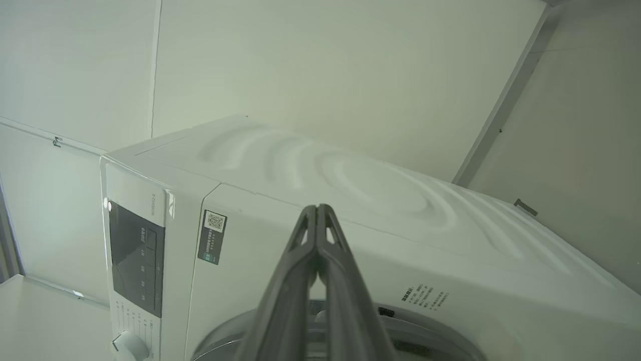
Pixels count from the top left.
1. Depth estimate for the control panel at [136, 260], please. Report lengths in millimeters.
That's 277 mm.
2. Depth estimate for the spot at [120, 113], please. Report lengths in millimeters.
That's 771 mm.
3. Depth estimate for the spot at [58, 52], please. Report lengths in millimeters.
That's 721 mm.
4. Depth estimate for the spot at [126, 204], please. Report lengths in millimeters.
That's 247 mm.
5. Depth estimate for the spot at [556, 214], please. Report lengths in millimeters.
That's 588 mm.
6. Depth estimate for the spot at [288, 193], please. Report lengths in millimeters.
That's 292 mm.
